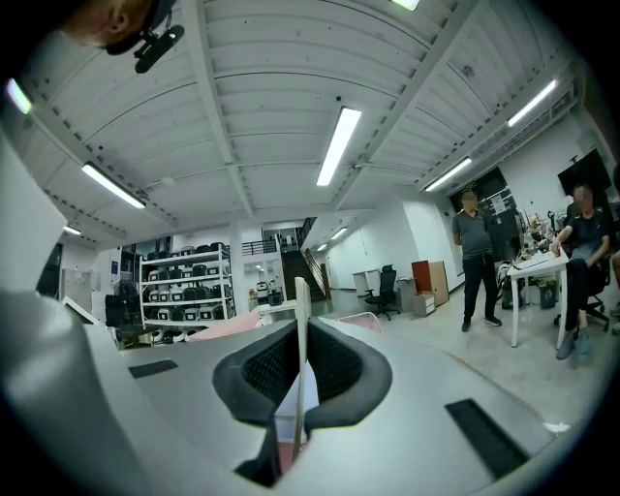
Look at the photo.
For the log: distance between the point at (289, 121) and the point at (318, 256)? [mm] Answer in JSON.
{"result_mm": 4544}
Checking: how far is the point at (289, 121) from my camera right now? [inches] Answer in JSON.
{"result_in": 55.0}
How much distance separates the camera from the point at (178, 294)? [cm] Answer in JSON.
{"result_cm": 225.0}
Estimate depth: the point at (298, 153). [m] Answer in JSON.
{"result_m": 1.926}
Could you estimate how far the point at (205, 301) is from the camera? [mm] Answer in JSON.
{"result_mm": 2275}
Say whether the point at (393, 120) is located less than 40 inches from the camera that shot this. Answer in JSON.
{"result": false}
